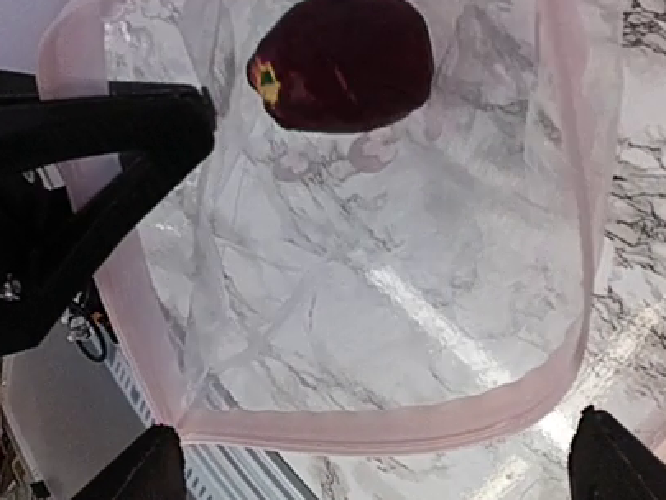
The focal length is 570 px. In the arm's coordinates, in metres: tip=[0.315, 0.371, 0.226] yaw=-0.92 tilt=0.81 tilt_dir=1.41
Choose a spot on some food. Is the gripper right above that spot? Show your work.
Food: pixel (344, 64)
Where the gripper would land: (614, 301)
Gap right in the picture ~ -0.050 m
Gap up in the picture ~ 0.093 m
Picture right, in the arm's axes = (cos(yaw), sin(yaw)) = (cos(-0.92), sin(-0.92)) = (0.606, -0.796)
Picture up, in the arm's axes = (-sin(yaw), cos(yaw)) = (0.796, 0.606)
Move = gap right * picture right + gap up * picture up = -0.050 * (0.606, -0.796) + 0.093 * (0.796, 0.606) = (0.044, 0.096) m
New position = tip + move = (0.315, 0.371) + (0.044, 0.096) = (0.359, 0.467) m
Length of the move = sqrt(0.044**2 + 0.096**2) = 0.106 m
Lined up (within 0.02 m)? 0.106 >= 0.02, so no
